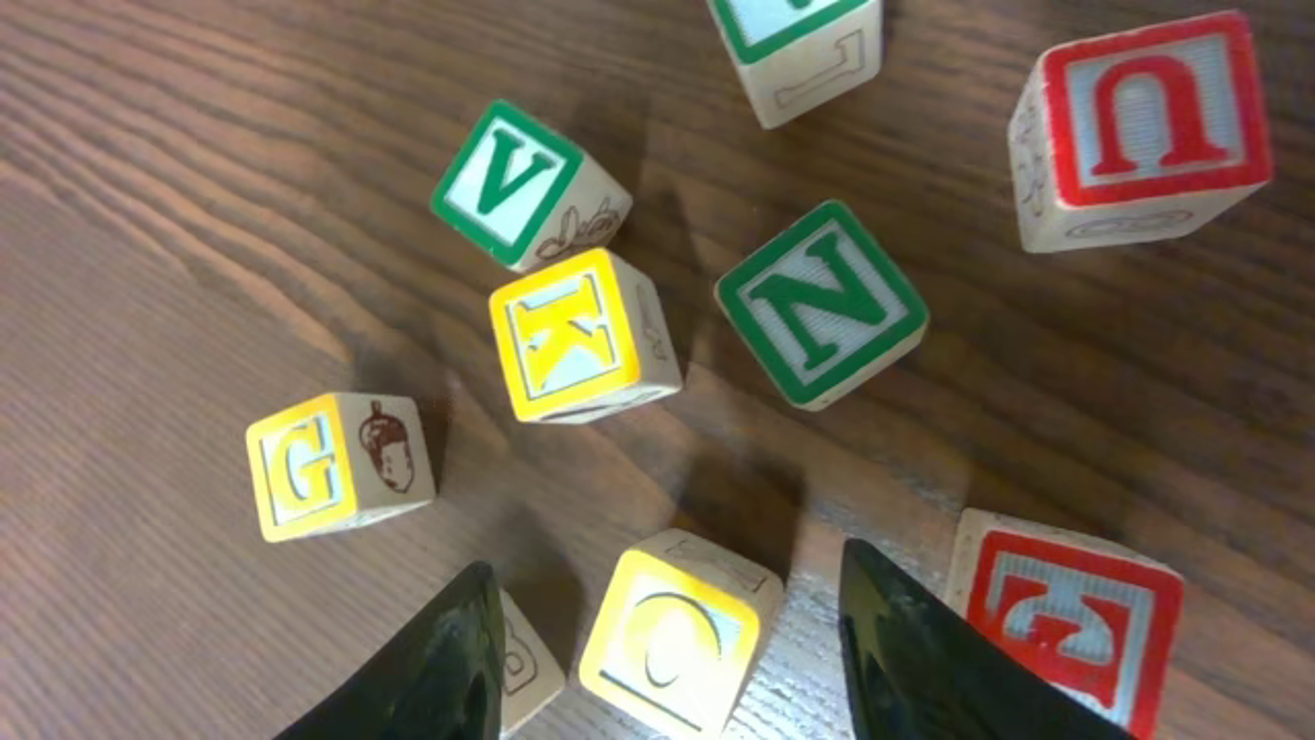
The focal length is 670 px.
Q1. For my lab report, what is the width of the green block at column 824, row 307 (millimeters)?
A1. 30 millimetres

Q2. Where along the depth axis is the cube at column 527, row 196, counting from the camera (millimeters)?
A2. 146 millimetres

Q3. Work out how far the green block at column 824, row 307 is from the camera's viewpoint. I need it in millimeters.
A3. 123 millimetres

